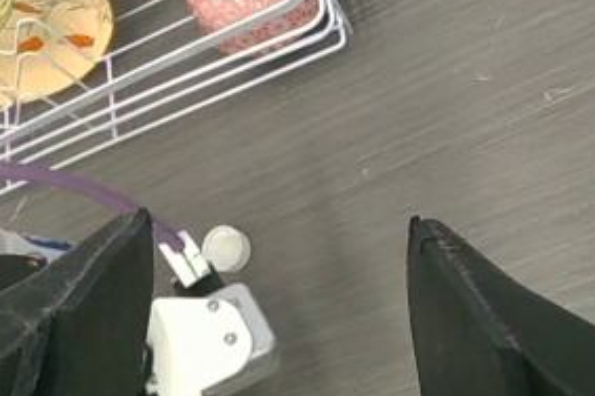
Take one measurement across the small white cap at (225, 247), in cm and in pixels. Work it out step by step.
Actual span ≈ 3.5 cm
Endpoints: (210, 231), (245, 267)
Apparent span = √((245 - 210)² + (267 - 231)²) = 50 px
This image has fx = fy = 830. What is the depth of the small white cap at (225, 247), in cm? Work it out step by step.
Distance = focal length · actual span / apparent span = 830 · 3.5 / 50 = 58.1 cm
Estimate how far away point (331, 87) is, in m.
0.566
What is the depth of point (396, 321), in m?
0.498
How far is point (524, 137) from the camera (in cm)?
49.2
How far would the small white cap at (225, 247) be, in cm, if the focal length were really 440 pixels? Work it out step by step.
Distance = focal length · actual span / apparent span = 440 · 3.5 / 50 = 30.8 cm
